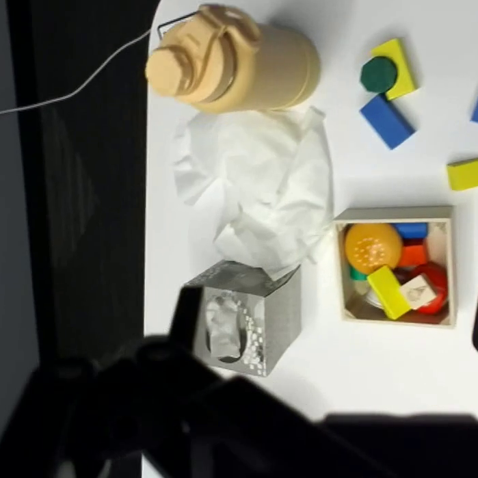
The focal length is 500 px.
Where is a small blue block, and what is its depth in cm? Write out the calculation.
Pixel: (381, 113)
Edge pixels: (370, 100), (403, 141)
Apparent size = sqrt((403 - 370)**2 + (141 - 100)**2) = 53 px
Actual size ~ 6.1 cm
Depth = focal length * actual size / apparent size = 500 * 6.1 / 53 = 57.5 cm
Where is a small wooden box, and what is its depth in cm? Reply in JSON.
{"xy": [360, 310], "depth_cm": 63.1}
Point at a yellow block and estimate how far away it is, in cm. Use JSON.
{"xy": [472, 173], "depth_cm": 55.8}
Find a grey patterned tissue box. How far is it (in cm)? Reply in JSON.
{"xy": [247, 330], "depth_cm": 60.4}
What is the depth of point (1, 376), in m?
1.824
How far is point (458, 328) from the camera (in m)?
0.622
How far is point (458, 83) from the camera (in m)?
0.554
